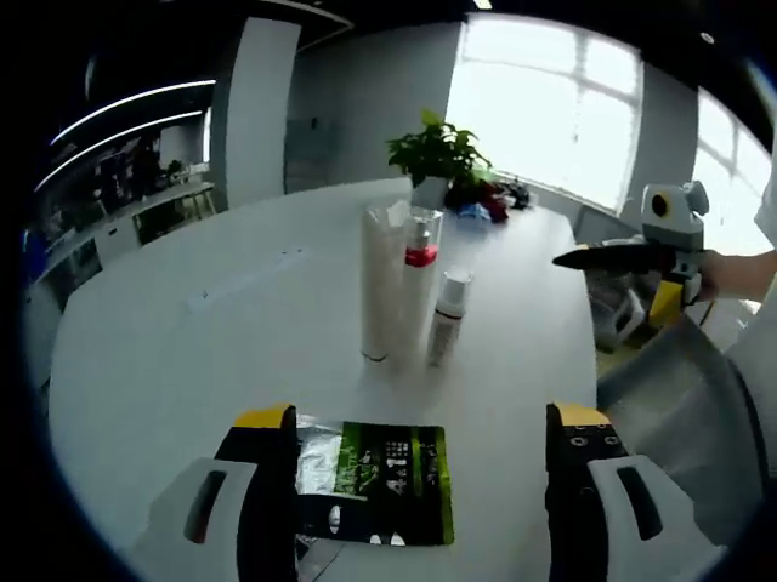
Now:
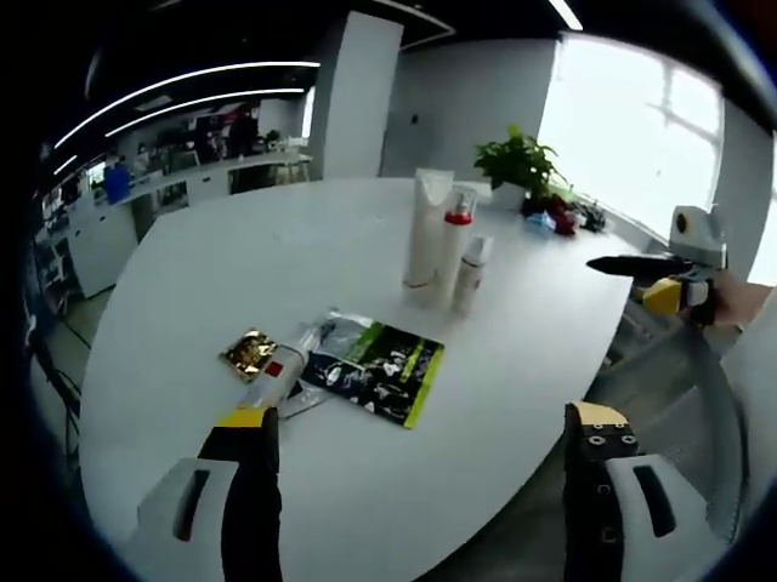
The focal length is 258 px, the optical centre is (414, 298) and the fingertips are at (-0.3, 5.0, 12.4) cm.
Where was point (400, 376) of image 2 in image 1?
[412, 489]
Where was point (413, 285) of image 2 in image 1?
[377, 358]
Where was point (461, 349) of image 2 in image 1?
[460, 421]
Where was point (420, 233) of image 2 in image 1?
[379, 288]
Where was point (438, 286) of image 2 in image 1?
[404, 342]
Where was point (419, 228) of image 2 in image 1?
[378, 282]
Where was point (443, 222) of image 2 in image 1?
[405, 265]
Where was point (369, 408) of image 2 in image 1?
[396, 542]
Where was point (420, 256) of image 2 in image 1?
[382, 317]
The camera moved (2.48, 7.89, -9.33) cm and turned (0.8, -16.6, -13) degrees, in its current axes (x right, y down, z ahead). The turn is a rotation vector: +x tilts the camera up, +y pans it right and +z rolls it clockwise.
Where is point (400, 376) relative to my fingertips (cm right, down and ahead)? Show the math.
Same point in image 1: (412, 489)
Lens distortion: too large to triangulate
Depth by eye ≈ 25.6 cm
Right of the camera ≈ -1.5 cm
Down from the camera ≈ 8.0 cm
Offset = (right, down, depth) − fingertips = (-1.5, 8.0, 25.6) − (-0.3, 5.0, 12.4) = (-1.2, 3.0, 13.2) cm
Between the fingers? no
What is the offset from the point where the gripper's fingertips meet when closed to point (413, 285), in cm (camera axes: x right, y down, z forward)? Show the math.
Same point in image 1: (377, 358)
Lens distortion: small
Without the rotation = (377, 358) rotated by (-0.8, 16.6, 13) degrees = (439, 360)
Parallax in y = 360 − 285 = 75 px
Pixels from centre = 360 − 298 = 62 px
Depth = (focal length × move down − pixels from centre × move ahead) / parallax = (258 × 7.89 − 62 × (-9.33)) / 75 = (2035.62 − (-578.46)) / 75 = 2614.08 / 75 = 34.9 cm
Right of the camera = (x − centre x) × depth / focal length = (413 − 414) × 34.9 / 258 = -0.1 cm
Down from the camera = (y − centre y) × depth / focal length = (285 − 298) × 34.9 / 258 = -1.8 cm
Offset = (right, down, depth) − fingertips = (-0.1, -1.8, 34.9) − (-0.3, 5.0, 12.4) = (0.2, -6.8, 22.5) cm
Between the fingers? no
